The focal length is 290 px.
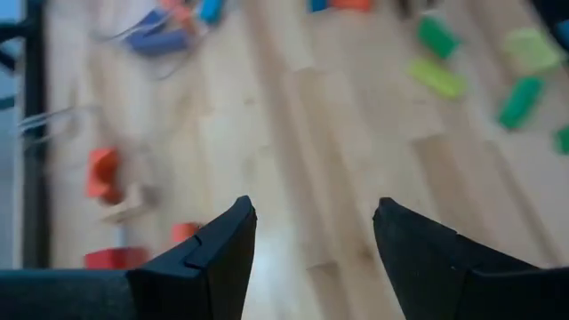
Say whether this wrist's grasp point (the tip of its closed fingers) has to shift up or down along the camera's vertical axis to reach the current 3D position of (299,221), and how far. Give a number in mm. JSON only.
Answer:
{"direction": "down", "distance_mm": 53}

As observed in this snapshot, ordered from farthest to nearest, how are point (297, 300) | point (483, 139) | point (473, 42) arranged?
1. point (473, 42)
2. point (483, 139)
3. point (297, 300)

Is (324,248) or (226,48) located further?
(226,48)

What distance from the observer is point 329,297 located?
12.90 inches

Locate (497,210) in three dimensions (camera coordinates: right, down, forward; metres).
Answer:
(0.248, 0.056, 0.336)

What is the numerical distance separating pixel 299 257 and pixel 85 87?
405 millimetres

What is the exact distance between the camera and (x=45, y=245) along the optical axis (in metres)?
0.37

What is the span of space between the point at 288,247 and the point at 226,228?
281mm

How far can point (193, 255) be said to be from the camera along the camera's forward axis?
0.207 ft

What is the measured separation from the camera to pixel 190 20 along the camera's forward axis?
42.2 cm

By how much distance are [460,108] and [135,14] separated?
1.684ft

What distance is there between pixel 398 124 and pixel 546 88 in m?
0.20

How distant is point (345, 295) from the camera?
326 mm

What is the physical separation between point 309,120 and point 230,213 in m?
0.31

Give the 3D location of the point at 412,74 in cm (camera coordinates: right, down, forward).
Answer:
(17.2, -12.1, 39.1)

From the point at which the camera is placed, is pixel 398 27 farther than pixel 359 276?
Yes

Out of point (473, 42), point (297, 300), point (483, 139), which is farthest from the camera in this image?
point (473, 42)

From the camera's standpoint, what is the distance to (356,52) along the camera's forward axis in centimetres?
41.0

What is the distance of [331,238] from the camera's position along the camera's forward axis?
0.34 meters

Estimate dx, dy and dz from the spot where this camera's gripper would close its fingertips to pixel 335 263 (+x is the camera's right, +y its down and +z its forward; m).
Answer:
(0.047, 0.099, 0.227)

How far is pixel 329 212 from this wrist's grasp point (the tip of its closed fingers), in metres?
0.25

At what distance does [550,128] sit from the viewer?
1.166ft

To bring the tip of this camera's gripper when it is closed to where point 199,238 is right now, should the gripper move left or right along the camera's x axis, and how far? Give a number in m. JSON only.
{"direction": "left", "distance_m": 0.032}

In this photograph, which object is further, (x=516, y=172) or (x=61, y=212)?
(x=61, y=212)

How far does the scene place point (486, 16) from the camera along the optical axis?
0.41m

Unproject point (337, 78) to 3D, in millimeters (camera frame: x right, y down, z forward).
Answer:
(70, -118, 401)

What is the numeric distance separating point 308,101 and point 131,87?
10.53 inches
